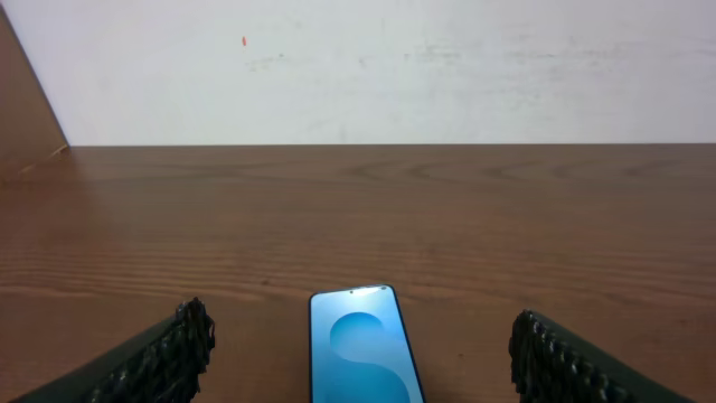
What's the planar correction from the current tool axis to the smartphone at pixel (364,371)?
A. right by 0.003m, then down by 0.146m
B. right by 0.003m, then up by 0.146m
A. right by 0.003m, then down by 0.146m
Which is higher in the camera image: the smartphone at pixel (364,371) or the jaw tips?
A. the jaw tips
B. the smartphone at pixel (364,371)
A. the jaw tips
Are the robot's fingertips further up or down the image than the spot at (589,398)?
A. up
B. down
A. up
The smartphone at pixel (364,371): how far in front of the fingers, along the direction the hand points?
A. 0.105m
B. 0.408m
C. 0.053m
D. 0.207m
A. 0.105m
